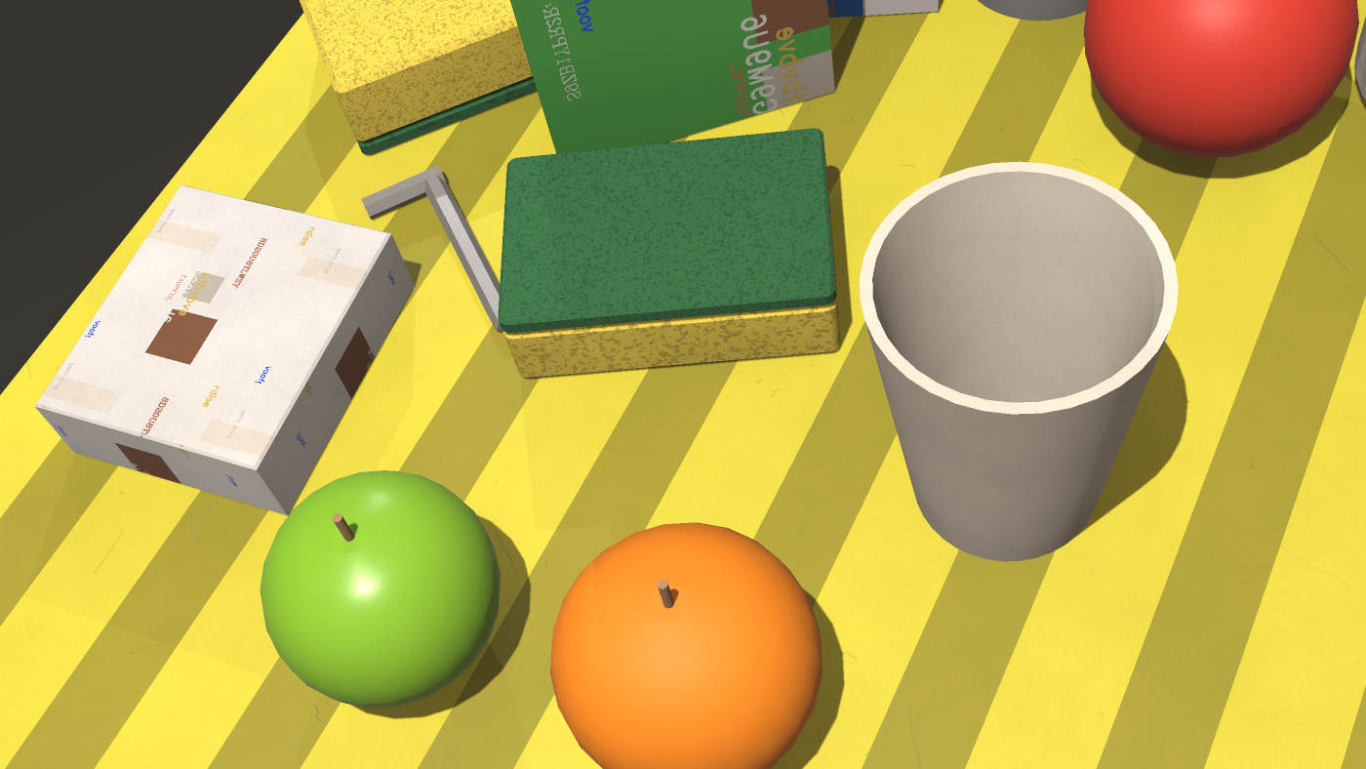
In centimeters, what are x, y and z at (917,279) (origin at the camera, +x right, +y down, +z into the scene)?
(5.9, -2.6, 41.8)

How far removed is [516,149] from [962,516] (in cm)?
21.0

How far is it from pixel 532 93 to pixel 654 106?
0.056 metres

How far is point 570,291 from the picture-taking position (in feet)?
1.569

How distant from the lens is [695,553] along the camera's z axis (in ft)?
1.292

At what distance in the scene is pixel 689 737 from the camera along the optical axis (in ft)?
1.246

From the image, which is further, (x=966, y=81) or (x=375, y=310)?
(x=966, y=81)

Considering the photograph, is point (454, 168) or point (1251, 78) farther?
point (454, 168)

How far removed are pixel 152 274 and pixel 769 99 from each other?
0.202m

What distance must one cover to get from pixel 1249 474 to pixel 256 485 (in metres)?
0.276

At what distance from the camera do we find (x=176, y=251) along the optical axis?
51.0 cm

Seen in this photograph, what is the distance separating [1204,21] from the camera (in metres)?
0.459

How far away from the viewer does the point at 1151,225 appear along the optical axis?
15.26 inches

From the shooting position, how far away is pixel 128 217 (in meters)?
1.506

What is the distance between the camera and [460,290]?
52.3cm

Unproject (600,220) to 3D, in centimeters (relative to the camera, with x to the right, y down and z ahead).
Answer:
(-2.4, -4.9, 49.1)

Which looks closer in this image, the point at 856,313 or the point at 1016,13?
the point at 856,313

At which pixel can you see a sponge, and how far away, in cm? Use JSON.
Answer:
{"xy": [668, 255], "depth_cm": 48.1}

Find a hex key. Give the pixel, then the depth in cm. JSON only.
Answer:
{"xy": [452, 226], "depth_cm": 52.9}
